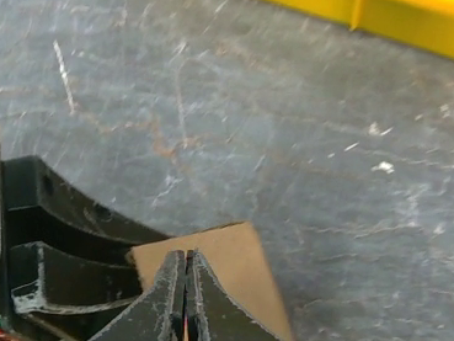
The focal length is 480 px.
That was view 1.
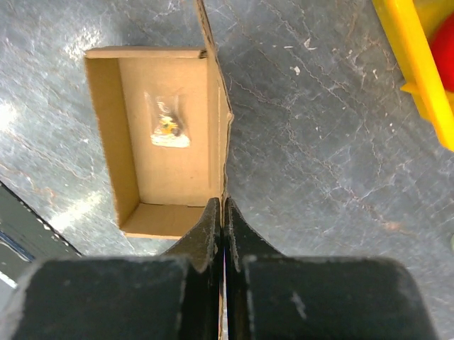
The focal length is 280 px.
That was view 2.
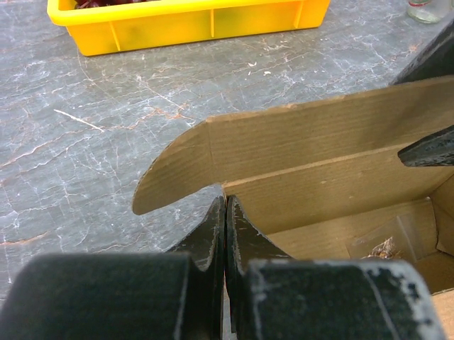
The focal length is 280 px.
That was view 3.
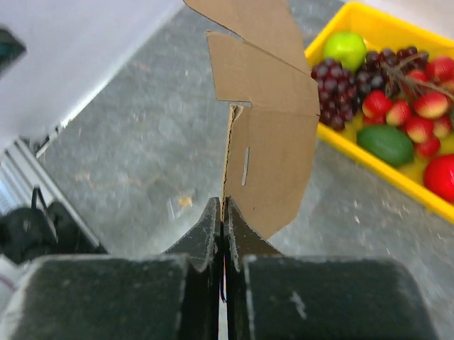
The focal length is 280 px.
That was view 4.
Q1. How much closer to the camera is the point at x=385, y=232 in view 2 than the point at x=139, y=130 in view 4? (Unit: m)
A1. 0.247 metres.

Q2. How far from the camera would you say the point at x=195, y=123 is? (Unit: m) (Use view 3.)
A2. 0.305 metres.

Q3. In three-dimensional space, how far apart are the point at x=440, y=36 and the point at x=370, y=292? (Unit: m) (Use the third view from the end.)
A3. 0.277 metres.

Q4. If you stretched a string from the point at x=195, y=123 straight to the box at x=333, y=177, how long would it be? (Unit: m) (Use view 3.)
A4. 0.187 metres.

